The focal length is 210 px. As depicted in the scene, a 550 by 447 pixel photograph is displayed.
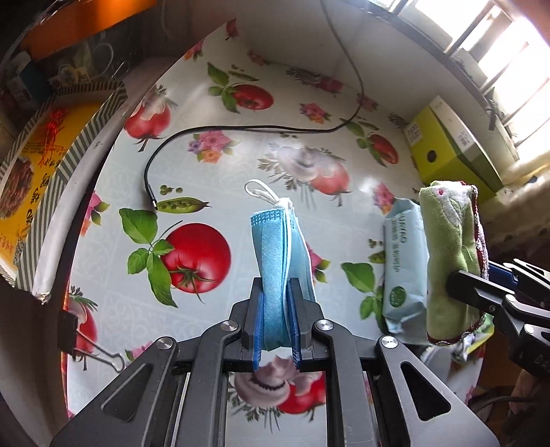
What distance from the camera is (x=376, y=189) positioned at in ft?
0.919

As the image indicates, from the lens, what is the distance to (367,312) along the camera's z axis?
0.213 metres

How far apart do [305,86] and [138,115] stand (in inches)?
11.77

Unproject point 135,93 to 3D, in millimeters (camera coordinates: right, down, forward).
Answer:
(-234, -232, 244)

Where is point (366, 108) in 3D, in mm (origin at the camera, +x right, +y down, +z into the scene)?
(198, -260, 364)

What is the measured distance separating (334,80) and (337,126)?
0.153 metres

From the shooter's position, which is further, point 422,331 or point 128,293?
point 422,331

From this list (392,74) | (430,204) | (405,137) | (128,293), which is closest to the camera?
(430,204)

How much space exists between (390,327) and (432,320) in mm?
104

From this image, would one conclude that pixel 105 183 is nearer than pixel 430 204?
No

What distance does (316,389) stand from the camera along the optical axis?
171 mm

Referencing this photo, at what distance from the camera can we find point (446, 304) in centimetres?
9.8

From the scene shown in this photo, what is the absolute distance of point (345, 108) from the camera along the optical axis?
1.111ft

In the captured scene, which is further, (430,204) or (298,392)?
(298,392)

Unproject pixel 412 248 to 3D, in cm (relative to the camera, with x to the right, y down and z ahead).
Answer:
(15.4, 2.0, 19.8)

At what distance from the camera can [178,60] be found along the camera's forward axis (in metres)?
0.191

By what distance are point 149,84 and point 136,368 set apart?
0.410m

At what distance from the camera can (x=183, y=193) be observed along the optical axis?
8.08 inches

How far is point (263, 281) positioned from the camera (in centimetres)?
10.9

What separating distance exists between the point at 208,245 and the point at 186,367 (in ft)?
0.465

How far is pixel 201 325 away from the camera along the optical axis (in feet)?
0.558

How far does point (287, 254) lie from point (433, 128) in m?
0.409

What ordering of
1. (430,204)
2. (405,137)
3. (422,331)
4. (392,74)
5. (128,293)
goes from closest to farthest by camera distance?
(430,204) < (128,293) < (422,331) < (392,74) < (405,137)
